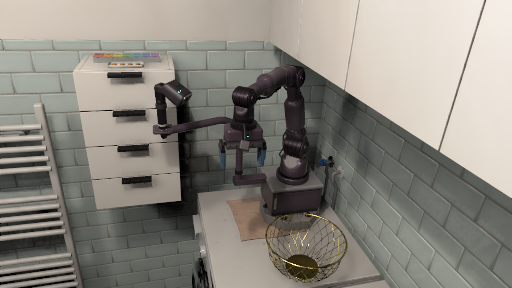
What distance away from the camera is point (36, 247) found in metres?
1.550

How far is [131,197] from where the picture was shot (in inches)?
50.47

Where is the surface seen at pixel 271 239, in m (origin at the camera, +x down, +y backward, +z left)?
(0.357, -1.322, -0.058)

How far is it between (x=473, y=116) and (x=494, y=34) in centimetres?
10.6

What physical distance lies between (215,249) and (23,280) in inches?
39.48

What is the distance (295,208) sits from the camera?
1370mm

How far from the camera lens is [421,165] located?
100.6 cm

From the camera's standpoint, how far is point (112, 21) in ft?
4.084

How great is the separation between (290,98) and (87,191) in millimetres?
954

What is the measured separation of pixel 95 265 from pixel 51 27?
1078 mm

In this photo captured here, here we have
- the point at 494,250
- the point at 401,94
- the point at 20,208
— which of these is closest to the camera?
the point at 401,94

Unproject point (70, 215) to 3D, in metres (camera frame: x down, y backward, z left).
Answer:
(0.308, -1.524, 0.799)

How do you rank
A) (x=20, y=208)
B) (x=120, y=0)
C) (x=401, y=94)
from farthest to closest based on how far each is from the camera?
(x=20, y=208)
(x=120, y=0)
(x=401, y=94)

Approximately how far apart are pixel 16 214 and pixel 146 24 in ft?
3.124

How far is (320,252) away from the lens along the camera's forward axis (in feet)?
4.175

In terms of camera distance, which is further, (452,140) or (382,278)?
(382,278)

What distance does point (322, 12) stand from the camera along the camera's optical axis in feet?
2.931

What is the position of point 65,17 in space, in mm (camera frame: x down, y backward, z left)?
(-430, -1204, 648)

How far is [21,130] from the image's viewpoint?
1223 millimetres

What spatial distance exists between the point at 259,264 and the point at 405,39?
87.8cm

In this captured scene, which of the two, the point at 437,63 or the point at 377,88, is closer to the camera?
the point at 437,63

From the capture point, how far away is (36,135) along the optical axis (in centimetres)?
124.8

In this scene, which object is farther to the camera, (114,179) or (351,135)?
(351,135)
